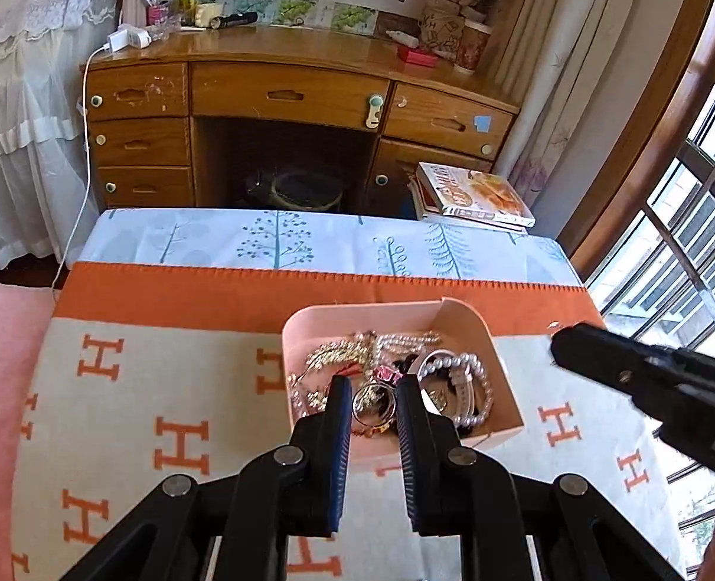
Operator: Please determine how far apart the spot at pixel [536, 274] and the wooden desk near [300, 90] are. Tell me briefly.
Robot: It comes to 0.677m.
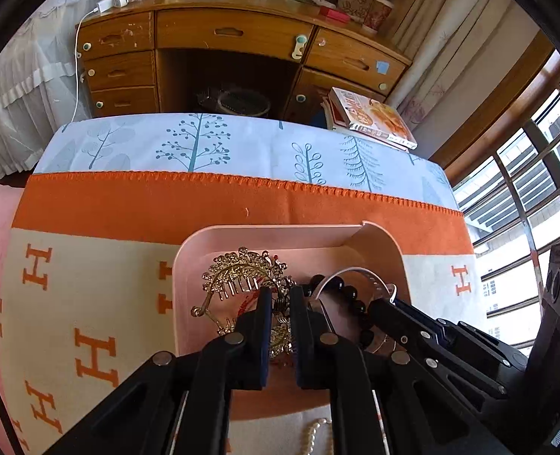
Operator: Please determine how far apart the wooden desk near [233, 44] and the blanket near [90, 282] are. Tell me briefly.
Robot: It comes to 0.739m.
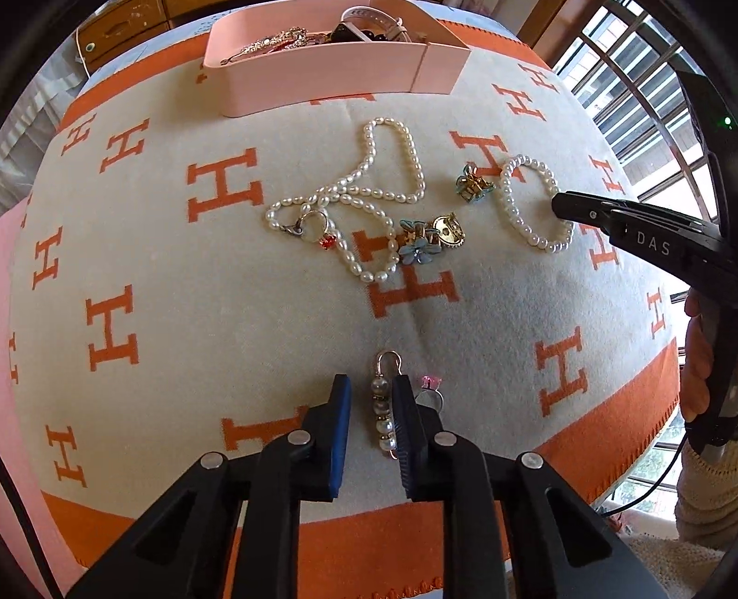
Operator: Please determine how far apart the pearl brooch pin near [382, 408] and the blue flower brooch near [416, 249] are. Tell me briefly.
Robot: It comes to 0.077m.
